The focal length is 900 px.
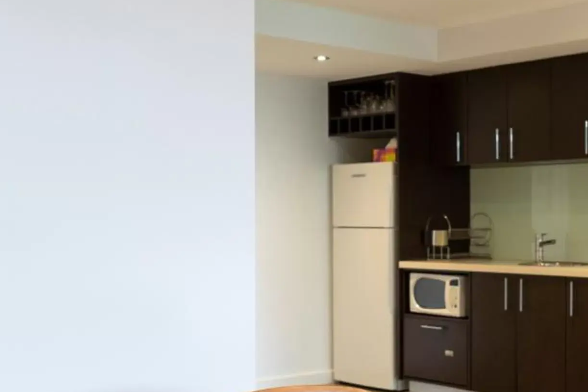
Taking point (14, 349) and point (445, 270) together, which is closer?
point (14, 349)

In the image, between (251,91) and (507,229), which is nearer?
(251,91)

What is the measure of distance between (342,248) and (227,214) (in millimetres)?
4197

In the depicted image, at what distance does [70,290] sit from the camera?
2.36 metres

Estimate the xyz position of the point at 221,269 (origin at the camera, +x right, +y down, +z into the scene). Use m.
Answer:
(-0.20, 0.21, 2.60)

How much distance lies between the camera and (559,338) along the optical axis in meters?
5.20

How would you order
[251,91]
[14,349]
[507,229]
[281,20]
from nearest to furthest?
1. [14,349]
2. [251,91]
3. [281,20]
4. [507,229]

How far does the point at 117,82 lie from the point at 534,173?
4358 mm

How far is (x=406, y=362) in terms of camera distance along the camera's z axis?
629 cm

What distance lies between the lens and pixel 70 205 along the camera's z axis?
2.36 meters

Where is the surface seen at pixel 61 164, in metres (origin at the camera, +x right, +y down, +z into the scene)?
(-0.56, -0.07, 2.35)

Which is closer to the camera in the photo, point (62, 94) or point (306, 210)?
point (62, 94)

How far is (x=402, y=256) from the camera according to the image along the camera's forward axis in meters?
6.37

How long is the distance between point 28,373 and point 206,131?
784 mm

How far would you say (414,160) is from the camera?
6.39 metres

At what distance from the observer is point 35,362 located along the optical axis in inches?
90.9

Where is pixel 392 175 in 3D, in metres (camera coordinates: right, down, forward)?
(0.69, -0.15, 6.33)

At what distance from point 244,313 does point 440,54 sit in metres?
3.85

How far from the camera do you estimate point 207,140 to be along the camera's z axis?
8.49ft

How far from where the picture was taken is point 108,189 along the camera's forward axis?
2416 millimetres

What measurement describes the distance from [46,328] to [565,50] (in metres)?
4.03

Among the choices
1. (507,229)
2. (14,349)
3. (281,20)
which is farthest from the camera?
(507,229)

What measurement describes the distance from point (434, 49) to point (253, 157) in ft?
12.2
